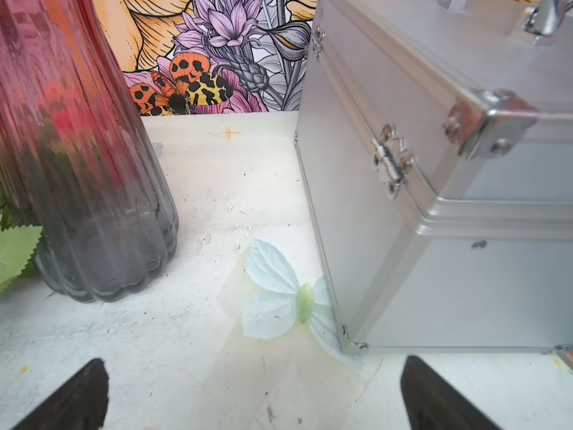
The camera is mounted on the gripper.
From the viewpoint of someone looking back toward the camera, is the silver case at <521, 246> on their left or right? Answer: left
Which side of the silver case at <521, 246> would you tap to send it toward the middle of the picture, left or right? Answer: right
